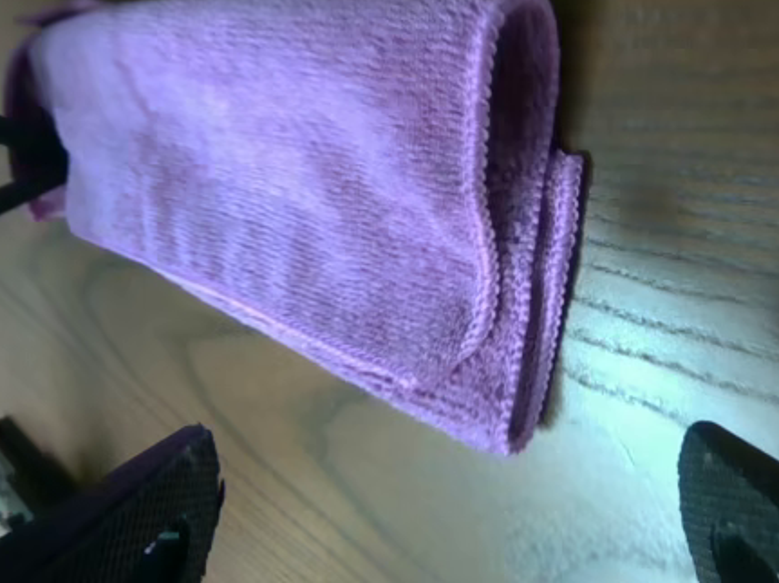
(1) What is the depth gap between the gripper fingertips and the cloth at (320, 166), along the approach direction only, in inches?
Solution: About 3.1 inches
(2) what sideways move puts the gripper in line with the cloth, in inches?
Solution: Left: 1.3 inches
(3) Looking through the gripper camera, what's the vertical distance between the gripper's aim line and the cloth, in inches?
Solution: Up: 1.1 inches
